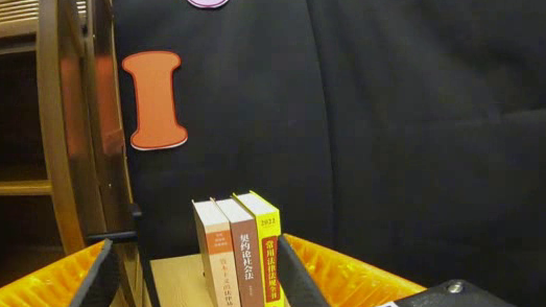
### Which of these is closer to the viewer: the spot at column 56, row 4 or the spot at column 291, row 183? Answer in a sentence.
The nearer one is the spot at column 56, row 4.

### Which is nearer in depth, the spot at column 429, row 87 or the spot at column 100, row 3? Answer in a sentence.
The nearer one is the spot at column 100, row 3.

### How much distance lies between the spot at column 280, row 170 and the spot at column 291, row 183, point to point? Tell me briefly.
Around 6.5cm.

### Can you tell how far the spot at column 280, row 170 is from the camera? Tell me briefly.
Looks like 109.2cm.

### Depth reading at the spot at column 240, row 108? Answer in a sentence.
The depth is 102.7cm.

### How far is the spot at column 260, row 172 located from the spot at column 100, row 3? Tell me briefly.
Looks like 75.4cm.

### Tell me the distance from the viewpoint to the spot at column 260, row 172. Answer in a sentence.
It's about 107.1cm away.

